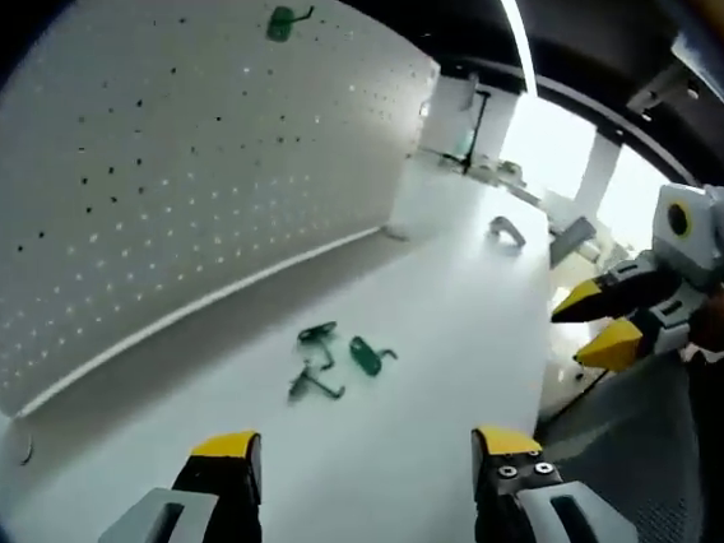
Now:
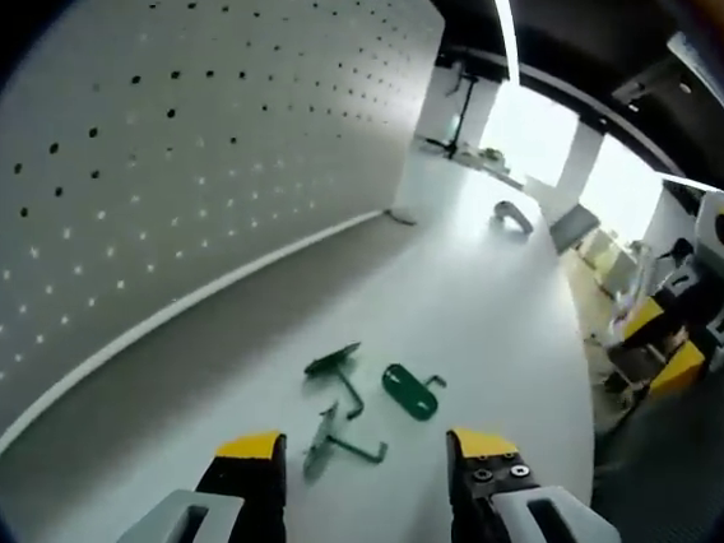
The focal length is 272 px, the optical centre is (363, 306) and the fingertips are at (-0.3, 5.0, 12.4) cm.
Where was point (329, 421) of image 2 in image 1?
[309, 367]
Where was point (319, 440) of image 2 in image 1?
[300, 376]
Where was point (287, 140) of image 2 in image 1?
[283, 159]
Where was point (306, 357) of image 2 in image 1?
[293, 333]
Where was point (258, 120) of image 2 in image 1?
[255, 139]
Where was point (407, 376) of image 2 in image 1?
[365, 347]
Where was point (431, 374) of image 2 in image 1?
[385, 348]
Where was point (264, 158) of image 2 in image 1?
[259, 178]
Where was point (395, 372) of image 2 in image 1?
[357, 343]
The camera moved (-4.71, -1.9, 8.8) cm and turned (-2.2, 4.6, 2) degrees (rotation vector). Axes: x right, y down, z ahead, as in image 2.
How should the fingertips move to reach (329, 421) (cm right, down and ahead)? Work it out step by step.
Match in image 1: (309, 367)
Lens distortion: small
With the camera's turn undone = (309, 367) rotated by (2.2, -4.6, -2) degrees = (288, 359)
Disparity in y = 359 - 421 = -62 px
Pixels from centre = 359 - 306 = 53 px
Depth = (focal length * move down - pixels from centre * move ahead) / disparity = (272 * (-1.9) - 53 * 8.8) / (-62) = (-516.8 - 466.4) / (-62) = -983.2 / (-62) = 15.9 cm
Right of the camera ~ -2.1 cm
Down from the camera ~ 7.2 cm
From the fingertips = (right, down, depth) - fingertips = (-2.1, 7.2, 15.9) - (-0.3, 5.0, 12.4) = (-1.8, 2.2, 3.5) cm
Is that point where the fingertips would close? no
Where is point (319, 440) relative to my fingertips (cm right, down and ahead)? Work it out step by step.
Match in image 1: (300, 376)
Lens distortion: too large to triangulate
Depth ~ 13.8 cm
Right of the camera ~ -2.5 cm
Down from the camera ~ 7.5 cm
From the fingertips = (right, down, depth) - fingertips = (-2.5, 7.5, 13.8) - (-0.3, 5.0, 12.4) = (-2.2, 2.5, 1.4) cm
Is that point where the fingertips would close? no
